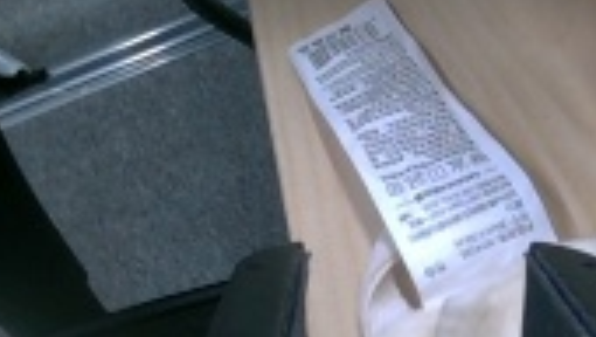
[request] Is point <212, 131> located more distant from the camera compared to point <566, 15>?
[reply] Yes.
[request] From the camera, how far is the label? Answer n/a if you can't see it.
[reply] 172 mm.
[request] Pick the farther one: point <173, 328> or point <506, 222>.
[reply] Point <173, 328>.
